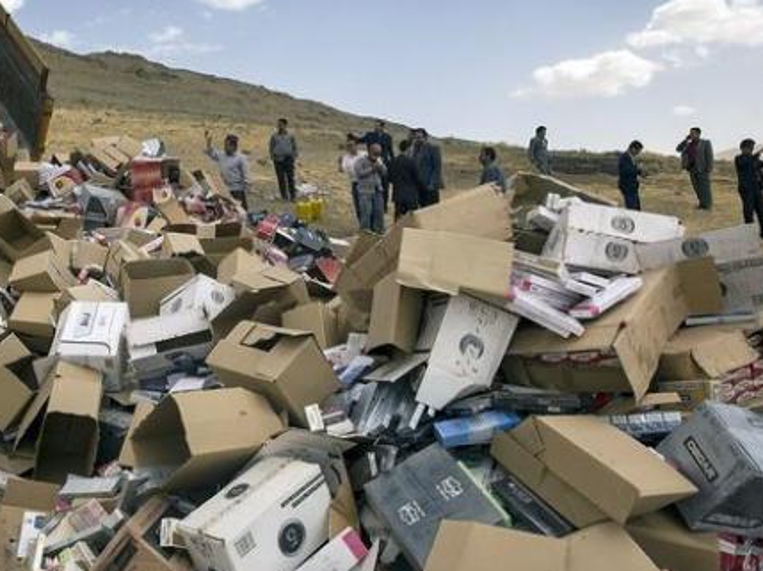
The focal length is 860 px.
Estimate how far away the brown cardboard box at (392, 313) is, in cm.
354.3
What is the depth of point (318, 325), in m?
4.29
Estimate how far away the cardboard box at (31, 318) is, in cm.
467.2
